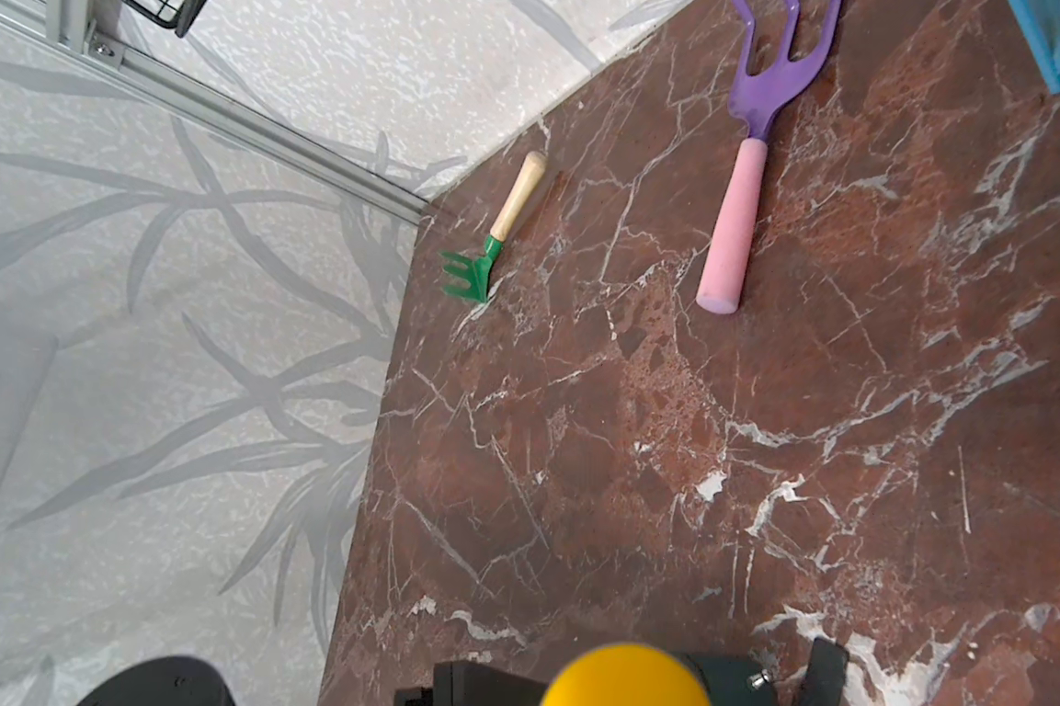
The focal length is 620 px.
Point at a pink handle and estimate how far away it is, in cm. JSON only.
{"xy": [732, 238], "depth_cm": 37.3}
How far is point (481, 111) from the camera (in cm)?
71.1
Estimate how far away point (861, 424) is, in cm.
30.5
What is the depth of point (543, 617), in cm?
44.6
